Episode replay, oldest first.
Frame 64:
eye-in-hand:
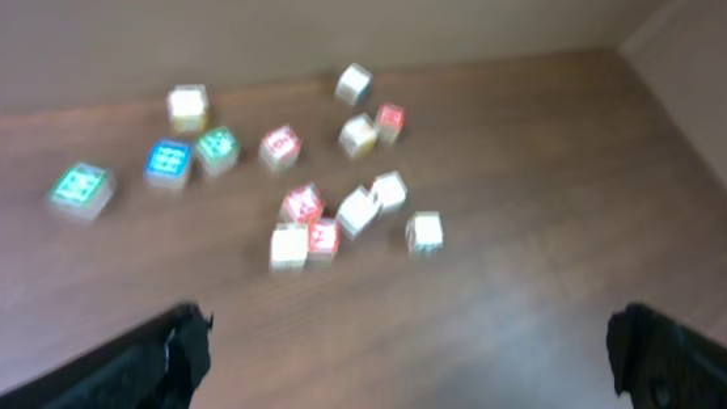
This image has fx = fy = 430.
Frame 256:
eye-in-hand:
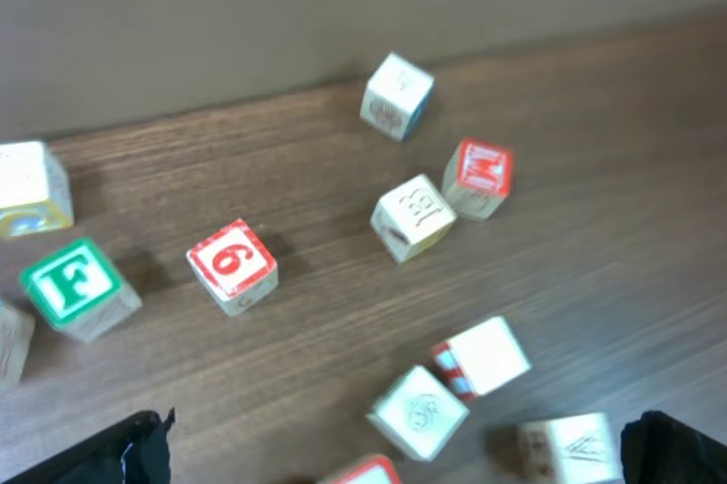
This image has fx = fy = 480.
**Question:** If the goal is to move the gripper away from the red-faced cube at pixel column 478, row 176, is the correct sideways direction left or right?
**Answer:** left

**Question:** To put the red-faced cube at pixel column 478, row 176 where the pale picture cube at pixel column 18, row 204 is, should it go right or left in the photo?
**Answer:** left

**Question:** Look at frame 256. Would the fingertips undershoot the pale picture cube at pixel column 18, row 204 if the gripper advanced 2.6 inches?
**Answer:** yes

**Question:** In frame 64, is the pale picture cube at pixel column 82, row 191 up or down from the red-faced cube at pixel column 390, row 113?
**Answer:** down

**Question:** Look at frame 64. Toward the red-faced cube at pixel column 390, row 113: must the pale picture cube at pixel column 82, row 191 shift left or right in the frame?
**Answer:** right

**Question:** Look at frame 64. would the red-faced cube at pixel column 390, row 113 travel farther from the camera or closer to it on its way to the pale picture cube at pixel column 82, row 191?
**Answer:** closer

